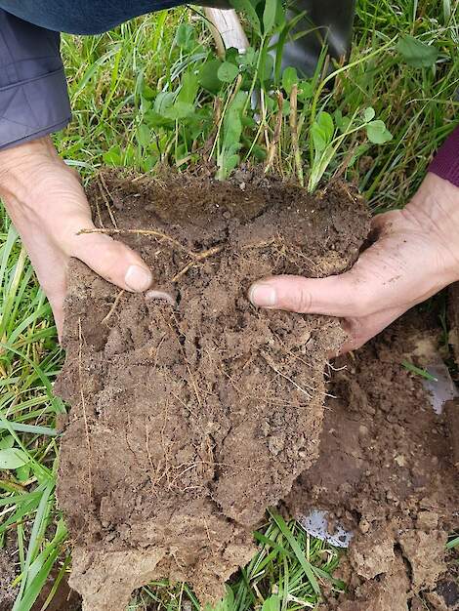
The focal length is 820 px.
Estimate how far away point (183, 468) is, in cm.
45.0
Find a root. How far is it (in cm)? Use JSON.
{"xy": [84, 410], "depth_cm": 45.9}
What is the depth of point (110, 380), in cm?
46.2
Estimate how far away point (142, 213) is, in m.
0.495
